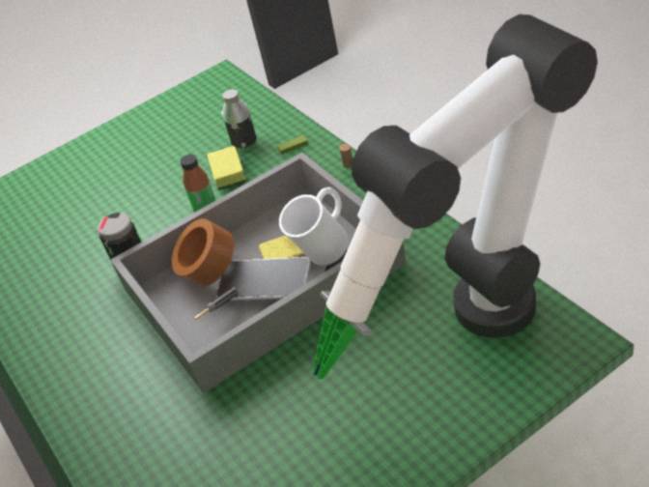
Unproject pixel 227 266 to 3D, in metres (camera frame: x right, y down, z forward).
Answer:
(-0.164, 0.038, 1.494)

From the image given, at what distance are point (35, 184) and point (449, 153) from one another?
1.072m

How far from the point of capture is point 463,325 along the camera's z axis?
1360 mm

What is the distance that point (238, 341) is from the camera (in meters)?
1.350

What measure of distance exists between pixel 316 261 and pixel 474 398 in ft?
1.148

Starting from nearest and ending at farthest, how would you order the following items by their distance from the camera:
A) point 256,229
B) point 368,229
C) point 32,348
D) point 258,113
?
point 368,229
point 32,348
point 256,229
point 258,113

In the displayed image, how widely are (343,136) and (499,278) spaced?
5.225 ft

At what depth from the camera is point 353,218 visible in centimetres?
155.3

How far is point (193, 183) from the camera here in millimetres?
1581

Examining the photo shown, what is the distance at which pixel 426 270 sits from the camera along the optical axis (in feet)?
4.820

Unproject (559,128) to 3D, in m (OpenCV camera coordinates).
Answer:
(0.698, -0.340, 2.624)

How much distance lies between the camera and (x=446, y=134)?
109.0cm

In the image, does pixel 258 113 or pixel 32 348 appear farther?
pixel 258 113

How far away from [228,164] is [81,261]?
0.333 m

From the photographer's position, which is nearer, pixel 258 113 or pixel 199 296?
pixel 199 296

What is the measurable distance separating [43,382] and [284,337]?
0.402 m

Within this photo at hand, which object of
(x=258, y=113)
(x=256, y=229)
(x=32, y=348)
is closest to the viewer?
(x=32, y=348)

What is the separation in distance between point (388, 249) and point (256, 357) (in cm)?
36.9

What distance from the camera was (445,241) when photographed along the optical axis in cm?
151.0

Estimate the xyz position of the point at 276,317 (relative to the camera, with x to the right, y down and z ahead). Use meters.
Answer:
(-0.074, 0.115, 1.372)

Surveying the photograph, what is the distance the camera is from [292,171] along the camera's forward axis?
64.21 inches

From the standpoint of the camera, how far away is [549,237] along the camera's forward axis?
2.312 metres
